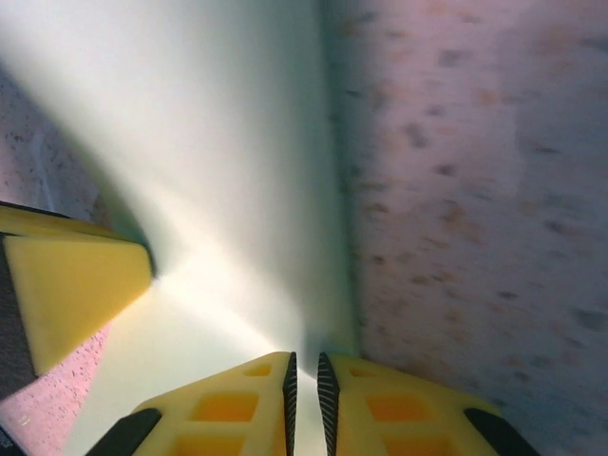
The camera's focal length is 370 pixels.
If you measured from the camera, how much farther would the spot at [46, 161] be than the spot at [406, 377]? 6.6 cm
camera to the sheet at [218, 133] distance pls 8.8 cm
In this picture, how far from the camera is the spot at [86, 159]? 12.4 cm
